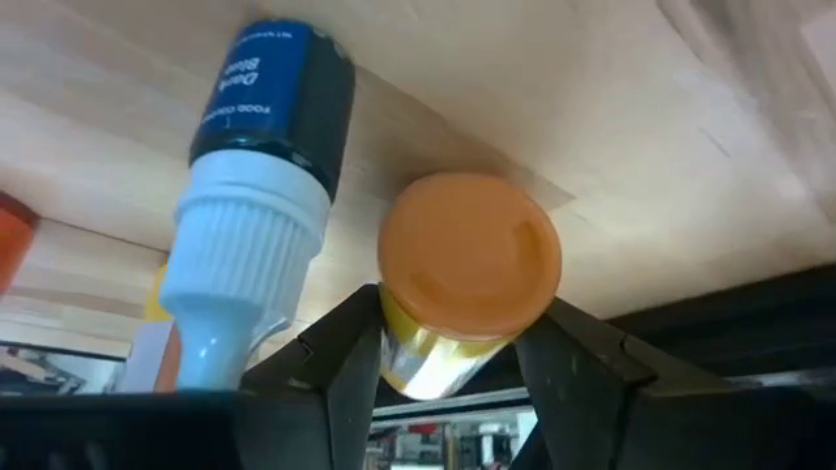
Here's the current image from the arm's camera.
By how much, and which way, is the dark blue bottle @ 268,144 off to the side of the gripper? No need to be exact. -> Left 3 cm.
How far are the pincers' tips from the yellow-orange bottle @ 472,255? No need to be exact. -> 4 cm.
